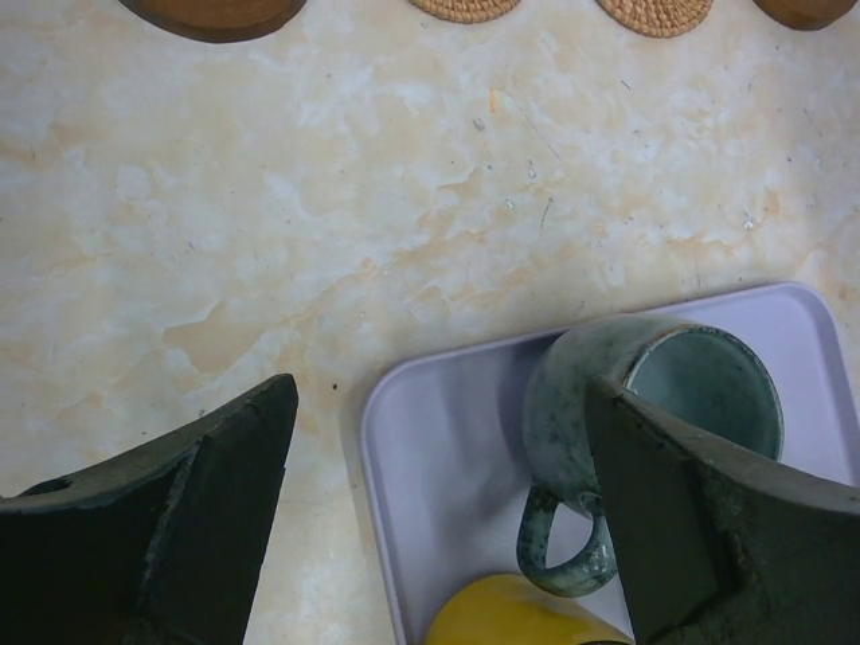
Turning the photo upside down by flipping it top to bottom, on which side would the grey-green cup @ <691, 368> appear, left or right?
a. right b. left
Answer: a.
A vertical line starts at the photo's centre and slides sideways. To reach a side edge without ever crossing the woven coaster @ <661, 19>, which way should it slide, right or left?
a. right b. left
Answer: b.
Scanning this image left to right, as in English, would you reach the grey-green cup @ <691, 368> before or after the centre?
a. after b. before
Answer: a.
